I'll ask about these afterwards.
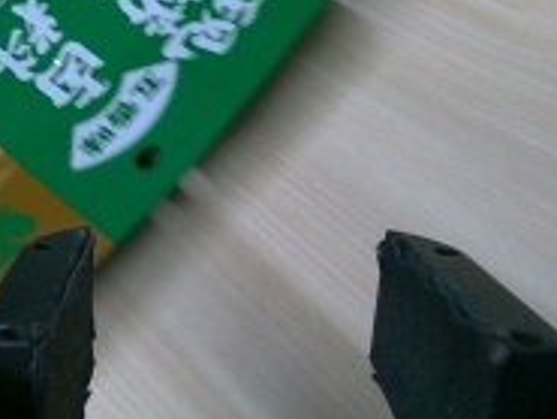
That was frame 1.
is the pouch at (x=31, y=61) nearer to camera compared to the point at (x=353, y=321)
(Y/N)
N
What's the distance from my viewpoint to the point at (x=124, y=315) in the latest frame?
approximately 164 mm
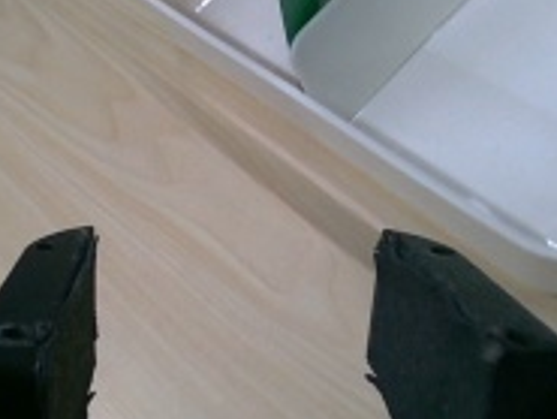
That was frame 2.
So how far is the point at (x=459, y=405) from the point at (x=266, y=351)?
approximately 164 mm
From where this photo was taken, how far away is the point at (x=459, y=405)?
approximately 80 mm
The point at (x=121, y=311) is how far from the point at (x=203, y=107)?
approximately 99 mm
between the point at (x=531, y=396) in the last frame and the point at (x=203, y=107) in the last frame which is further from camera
the point at (x=203, y=107) in the last frame
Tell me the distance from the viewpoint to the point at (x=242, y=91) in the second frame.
approximately 293 mm
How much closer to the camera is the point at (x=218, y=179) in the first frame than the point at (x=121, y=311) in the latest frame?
83 mm
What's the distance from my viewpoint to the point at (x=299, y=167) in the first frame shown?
approximately 174 mm
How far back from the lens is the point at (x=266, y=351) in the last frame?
approximately 239 mm
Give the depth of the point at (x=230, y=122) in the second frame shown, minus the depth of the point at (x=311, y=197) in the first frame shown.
118 mm
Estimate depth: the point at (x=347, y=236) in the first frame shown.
approximately 164 mm
